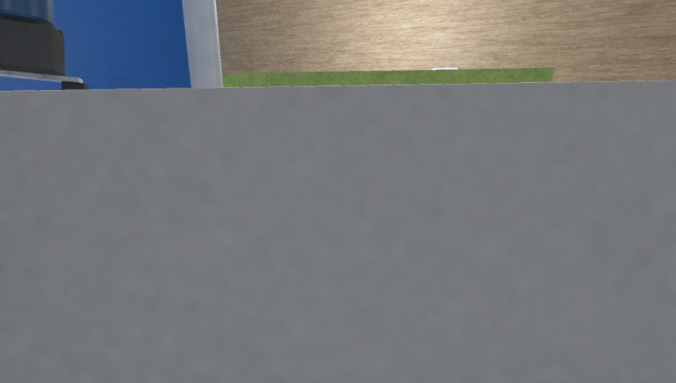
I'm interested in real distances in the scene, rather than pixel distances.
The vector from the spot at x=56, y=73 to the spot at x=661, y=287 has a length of 0.684 metres.
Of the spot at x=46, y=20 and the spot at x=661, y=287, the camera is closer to the spot at x=661, y=287.
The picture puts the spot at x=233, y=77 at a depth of 1.247 metres.
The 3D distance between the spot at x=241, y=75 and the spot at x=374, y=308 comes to 1.156 metres.
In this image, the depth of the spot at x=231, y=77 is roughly 1.248 metres.
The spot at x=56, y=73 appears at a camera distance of 0.412 metres.
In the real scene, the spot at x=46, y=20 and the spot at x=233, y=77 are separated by 0.881 metres, point to point.
